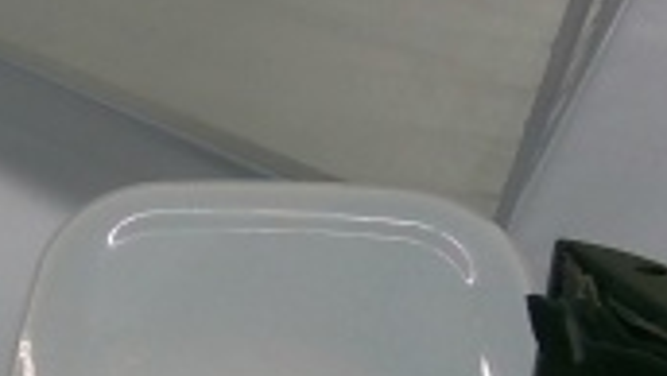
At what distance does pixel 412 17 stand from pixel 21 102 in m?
0.151

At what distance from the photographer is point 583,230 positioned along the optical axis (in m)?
0.290

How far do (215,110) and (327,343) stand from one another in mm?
131

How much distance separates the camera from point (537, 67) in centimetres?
31.2

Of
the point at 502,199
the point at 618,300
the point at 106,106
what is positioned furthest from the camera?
the point at 106,106

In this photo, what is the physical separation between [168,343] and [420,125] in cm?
14.0

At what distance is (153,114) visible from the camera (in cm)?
29.7

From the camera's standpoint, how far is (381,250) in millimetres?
199

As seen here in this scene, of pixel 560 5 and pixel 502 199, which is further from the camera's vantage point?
pixel 560 5

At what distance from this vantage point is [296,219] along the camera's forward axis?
0.203 m

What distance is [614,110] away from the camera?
0.325 metres

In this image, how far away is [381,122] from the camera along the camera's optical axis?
293 millimetres

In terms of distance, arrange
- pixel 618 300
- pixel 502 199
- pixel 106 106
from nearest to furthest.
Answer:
pixel 618 300 < pixel 502 199 < pixel 106 106

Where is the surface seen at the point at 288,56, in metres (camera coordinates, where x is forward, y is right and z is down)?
(0.311, -0.017, -0.047)

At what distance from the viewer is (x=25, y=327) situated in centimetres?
18.0

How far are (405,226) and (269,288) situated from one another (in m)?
0.036

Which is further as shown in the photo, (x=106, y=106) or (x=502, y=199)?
(x=106, y=106)

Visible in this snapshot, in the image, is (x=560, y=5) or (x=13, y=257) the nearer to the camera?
(x=13, y=257)

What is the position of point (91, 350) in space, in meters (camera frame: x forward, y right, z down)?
(0.178, -0.053, 0.036)

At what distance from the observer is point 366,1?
330mm

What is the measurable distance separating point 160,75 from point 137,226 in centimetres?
11.6

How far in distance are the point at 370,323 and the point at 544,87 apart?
0.075 metres

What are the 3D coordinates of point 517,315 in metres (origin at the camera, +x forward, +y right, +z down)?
(0.190, 0.038, 0.028)
